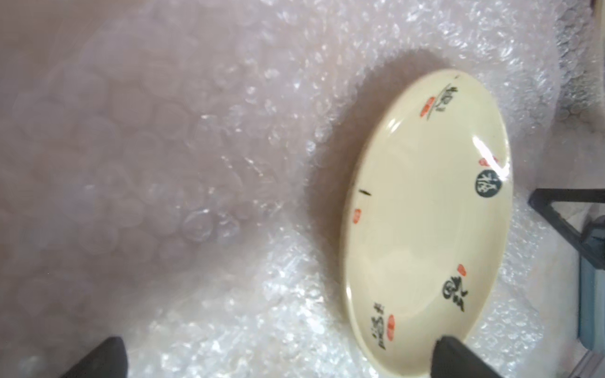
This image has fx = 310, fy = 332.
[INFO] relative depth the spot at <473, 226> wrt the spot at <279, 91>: 0.097 meters.
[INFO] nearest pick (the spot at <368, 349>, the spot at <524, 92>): The spot at <368, 349>.
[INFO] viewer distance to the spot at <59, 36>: 0.077 meters.
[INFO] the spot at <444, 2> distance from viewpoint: 0.177 meters.
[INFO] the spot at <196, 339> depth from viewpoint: 0.113 meters.
